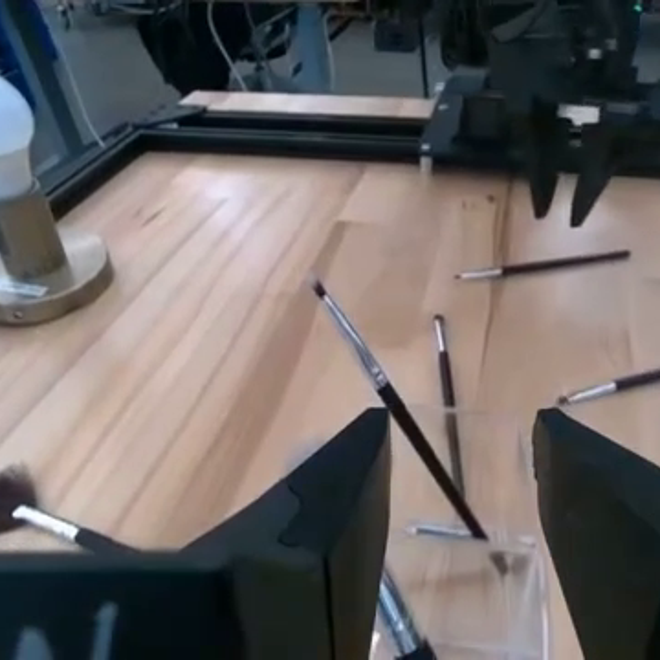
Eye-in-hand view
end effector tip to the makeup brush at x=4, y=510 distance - 291 mm
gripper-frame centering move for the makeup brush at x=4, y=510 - left: 214 mm, down: 128 mm
